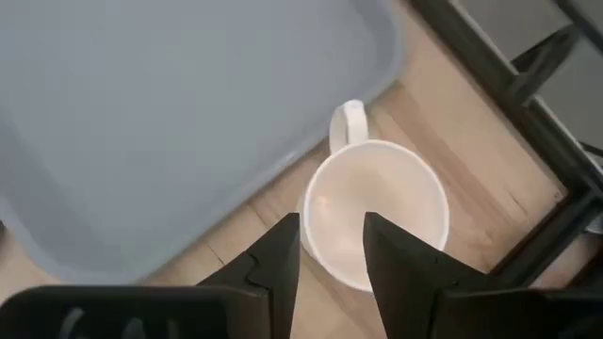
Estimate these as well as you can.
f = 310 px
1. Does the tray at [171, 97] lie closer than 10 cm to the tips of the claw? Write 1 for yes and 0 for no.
0
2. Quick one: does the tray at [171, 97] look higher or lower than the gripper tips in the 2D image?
higher
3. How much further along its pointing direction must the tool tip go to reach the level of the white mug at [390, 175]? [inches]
about 3.8 in
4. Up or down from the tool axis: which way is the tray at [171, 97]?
up
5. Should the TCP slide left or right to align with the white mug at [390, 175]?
right
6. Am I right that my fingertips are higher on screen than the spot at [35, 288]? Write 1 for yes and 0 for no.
1
